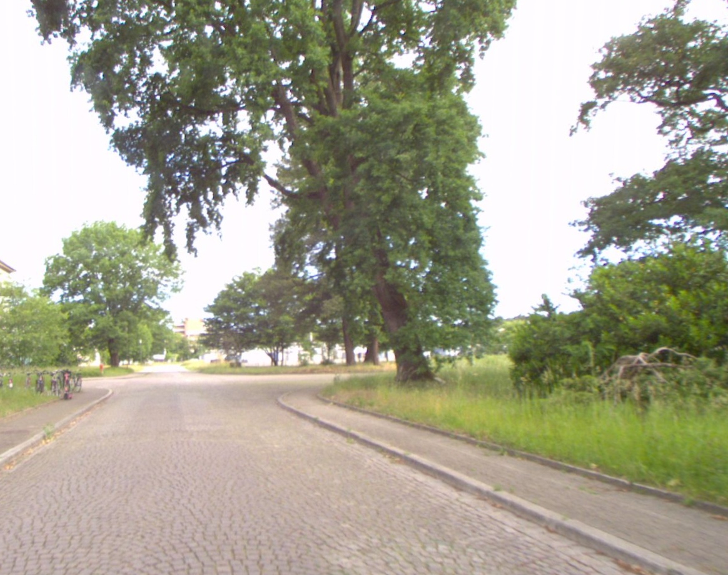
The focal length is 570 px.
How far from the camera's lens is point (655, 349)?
13920mm

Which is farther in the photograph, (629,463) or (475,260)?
(475,260)

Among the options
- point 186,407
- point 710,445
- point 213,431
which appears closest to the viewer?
point 710,445

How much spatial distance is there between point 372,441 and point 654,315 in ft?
24.3

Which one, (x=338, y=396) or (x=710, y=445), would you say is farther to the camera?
(x=338, y=396)

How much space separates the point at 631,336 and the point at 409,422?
518 centimetres

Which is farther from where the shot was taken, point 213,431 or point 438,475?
point 213,431

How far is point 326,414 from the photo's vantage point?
14923 millimetres

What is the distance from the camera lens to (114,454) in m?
8.95

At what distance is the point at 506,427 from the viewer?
10.1 meters

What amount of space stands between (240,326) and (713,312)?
2120 inches

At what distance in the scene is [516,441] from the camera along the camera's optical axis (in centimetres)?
912

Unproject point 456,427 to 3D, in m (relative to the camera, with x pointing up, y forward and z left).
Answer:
(-2.56, 10.84, -1.53)

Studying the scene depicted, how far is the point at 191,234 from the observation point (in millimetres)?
26336

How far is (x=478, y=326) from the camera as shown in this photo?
68.9 ft

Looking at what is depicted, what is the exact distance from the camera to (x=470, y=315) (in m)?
20.8

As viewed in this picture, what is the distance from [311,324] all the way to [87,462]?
42.8 m

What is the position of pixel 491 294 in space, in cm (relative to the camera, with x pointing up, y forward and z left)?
(-42, 2543, -469)

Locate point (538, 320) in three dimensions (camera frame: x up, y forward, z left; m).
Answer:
(-0.94, 16.02, -4.06)

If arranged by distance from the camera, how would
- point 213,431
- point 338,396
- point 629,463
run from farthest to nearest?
point 338,396 → point 213,431 → point 629,463

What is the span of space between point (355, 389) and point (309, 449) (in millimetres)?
10729

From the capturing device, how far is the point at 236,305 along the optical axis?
60.3 metres

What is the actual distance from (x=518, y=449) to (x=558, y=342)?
7.54 meters
